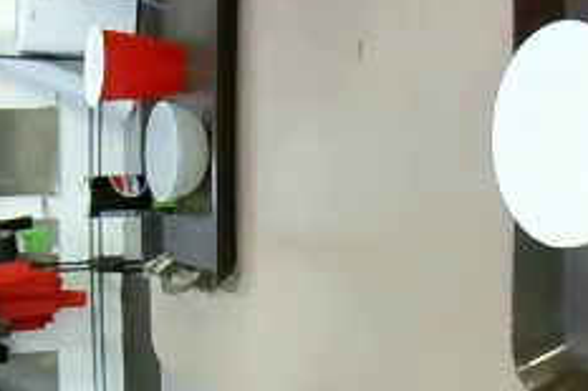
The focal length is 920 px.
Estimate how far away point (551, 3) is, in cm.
51.9
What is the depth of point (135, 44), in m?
1.021
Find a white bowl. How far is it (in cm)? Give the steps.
Position in the image: (584, 124)
Endpoints: (584, 23), (584, 243)
Apparent span = 243 - 23 = 220 px
Physical span ≈ 10.6 cm
Distance from the camera = focal length · physical span / apparent span = 920 · 10.6 / 220 = 44.3 cm
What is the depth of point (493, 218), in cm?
58.9
